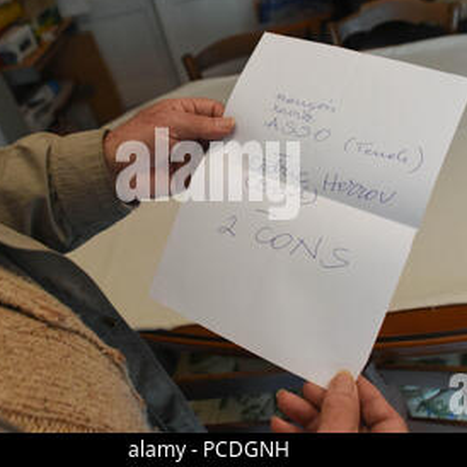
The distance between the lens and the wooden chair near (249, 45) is 128 cm.
